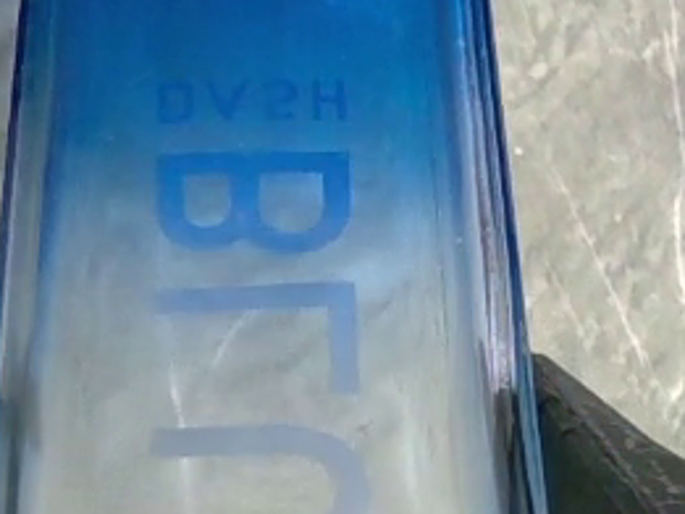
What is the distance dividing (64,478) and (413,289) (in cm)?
4.1

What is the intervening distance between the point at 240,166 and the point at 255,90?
10 millimetres

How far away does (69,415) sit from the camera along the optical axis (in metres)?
0.116

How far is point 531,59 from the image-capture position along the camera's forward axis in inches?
15.34

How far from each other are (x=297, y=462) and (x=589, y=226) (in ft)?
0.999

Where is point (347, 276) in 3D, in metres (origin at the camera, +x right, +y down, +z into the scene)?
(0.001, 0.002, 0.124)

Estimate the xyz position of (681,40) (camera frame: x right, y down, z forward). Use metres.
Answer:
(0.134, -0.086, 0.449)

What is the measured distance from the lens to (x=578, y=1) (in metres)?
0.409

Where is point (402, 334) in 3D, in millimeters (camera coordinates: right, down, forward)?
(6, 8, 122)

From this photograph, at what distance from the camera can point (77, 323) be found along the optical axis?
0.120 metres

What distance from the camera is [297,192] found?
127 millimetres

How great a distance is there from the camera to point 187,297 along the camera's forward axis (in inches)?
4.79

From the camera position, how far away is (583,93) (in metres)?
0.407

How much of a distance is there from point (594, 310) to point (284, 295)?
0.297 metres

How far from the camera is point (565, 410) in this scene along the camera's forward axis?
0.394ft

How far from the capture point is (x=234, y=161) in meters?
0.128

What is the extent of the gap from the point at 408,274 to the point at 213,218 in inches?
0.87

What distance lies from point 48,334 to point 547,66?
0.303 metres
